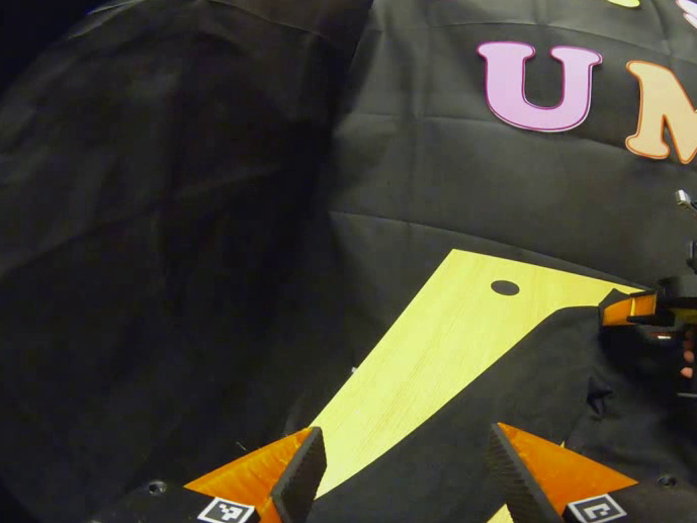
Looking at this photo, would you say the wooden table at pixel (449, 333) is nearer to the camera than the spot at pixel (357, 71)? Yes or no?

yes

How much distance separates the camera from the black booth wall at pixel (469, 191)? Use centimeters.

around 75.0 cm

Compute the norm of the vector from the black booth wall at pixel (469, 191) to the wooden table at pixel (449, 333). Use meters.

around 0.503 m

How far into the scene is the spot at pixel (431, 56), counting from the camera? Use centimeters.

around 68.0 cm

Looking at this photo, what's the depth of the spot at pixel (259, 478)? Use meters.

around 0.084 m

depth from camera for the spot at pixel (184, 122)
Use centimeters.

around 38.7 cm

